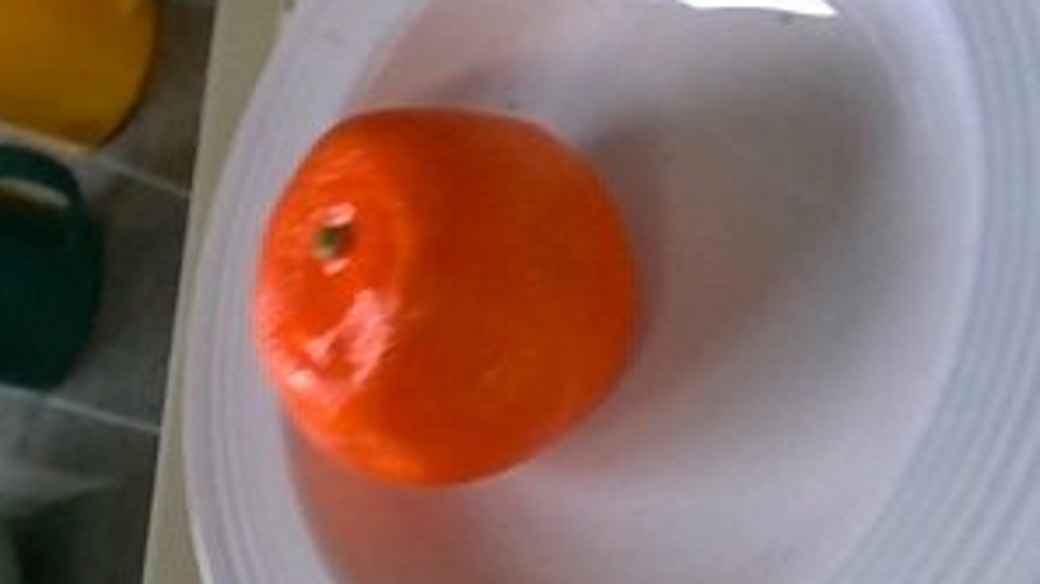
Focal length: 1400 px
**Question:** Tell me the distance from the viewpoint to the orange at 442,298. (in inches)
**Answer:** The depth is 9.5 in.

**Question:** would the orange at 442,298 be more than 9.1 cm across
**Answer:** No.

